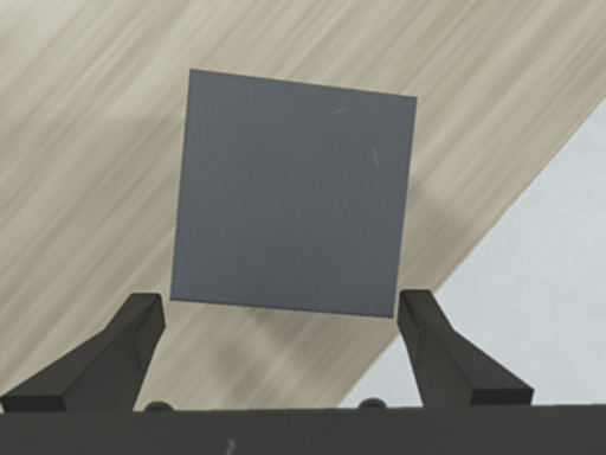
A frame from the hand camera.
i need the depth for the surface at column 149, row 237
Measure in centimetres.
Its depth is about 14.5 cm.
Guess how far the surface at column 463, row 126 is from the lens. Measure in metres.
That's 0.151 m.
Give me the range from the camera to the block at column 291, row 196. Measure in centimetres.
It's about 9.5 cm away.
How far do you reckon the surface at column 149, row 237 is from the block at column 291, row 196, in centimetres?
It's about 7.3 cm.
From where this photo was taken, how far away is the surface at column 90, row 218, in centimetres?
The depth is 14.3 cm.
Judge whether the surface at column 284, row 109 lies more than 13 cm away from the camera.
no
